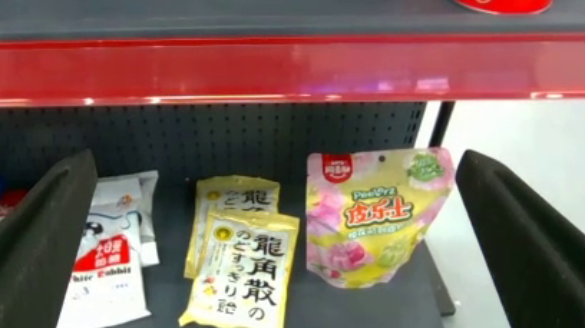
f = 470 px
- Depth comparison between point [482, 294] and point [232, 194]: which is farther?
- Point [482, 294] sits farther back.
- Depth to point [139, 191], please. Round it.
- 0.67 m.
- I'm trying to tell which is farther from the camera, point [496, 60] or point [445, 166].
- The more distant is point [445, 166].
- does point [157, 70] sit further than 0.11 m away from the lens
Answer yes or no.
- yes
